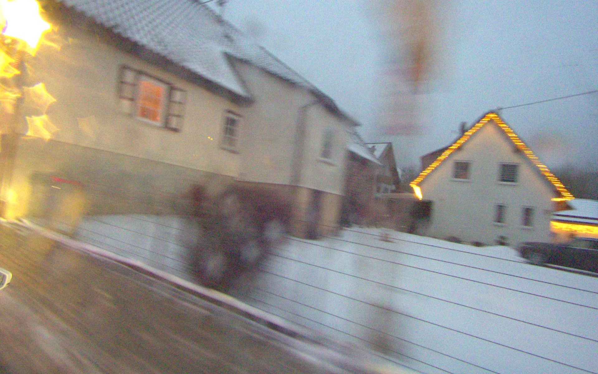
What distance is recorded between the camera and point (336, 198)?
1232 centimetres

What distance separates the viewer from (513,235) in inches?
782

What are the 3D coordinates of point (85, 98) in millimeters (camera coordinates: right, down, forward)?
(-5303, -2304, 7576)

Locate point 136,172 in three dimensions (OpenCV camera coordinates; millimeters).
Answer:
(-4649, -633, 8704)

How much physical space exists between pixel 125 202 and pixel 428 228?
17.4 metres

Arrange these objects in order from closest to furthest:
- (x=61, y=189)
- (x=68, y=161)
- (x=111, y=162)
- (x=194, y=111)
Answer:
(x=61, y=189), (x=68, y=161), (x=111, y=162), (x=194, y=111)

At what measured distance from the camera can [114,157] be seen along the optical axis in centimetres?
819

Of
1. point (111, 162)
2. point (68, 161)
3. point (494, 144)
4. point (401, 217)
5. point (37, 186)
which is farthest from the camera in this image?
point (494, 144)

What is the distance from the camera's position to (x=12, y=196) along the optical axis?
21.7 ft

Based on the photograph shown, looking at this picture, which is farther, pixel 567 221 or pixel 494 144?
pixel 567 221

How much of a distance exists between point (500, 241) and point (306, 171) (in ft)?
47.4

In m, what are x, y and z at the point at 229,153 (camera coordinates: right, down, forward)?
(-2.63, -1.51, 11.46)

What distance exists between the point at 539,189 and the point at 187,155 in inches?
833

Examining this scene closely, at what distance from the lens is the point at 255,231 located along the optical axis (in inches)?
143

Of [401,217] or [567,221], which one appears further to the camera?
[567,221]

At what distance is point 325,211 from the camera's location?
11704 millimetres

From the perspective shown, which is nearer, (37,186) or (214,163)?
(37,186)

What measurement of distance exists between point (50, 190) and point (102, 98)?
2510mm

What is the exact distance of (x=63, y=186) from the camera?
7.29 m

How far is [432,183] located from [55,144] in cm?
2113

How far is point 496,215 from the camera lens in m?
20.4

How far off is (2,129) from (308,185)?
26.7 feet

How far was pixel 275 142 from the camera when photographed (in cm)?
1086
